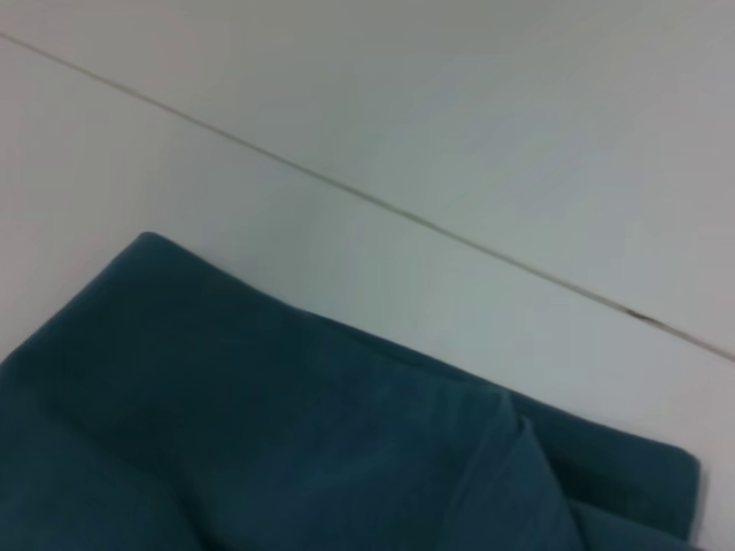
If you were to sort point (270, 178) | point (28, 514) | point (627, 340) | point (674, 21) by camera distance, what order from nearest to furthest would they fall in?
1. point (28, 514)
2. point (627, 340)
3. point (270, 178)
4. point (674, 21)

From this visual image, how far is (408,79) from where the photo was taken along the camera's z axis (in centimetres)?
41.0

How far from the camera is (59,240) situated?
1.039 ft

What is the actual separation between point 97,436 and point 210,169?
15.1cm

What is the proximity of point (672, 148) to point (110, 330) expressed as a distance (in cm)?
30.4

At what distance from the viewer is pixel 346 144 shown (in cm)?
37.1

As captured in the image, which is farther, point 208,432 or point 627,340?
point 627,340

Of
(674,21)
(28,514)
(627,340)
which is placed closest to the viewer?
(28,514)

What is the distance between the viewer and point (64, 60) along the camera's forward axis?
0.40 meters

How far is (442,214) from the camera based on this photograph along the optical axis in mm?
344

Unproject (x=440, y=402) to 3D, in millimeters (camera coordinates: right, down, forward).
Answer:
(26, 48, 269)

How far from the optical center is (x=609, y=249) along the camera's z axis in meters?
0.34

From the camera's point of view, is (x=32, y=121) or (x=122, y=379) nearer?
(x=122, y=379)

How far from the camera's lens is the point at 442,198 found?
35.1cm

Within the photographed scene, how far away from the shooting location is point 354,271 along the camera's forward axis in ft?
1.04

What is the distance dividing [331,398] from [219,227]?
10.8 centimetres

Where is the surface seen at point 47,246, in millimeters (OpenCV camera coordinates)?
(-146, -14, 314)

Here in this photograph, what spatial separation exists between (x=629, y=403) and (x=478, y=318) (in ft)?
0.23

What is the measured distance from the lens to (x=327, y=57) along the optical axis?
41.7 cm

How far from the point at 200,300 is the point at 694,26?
0.38m

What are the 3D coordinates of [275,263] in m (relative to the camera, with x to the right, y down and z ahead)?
(-0.045, -0.007, 0.318)

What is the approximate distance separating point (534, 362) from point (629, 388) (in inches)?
1.56
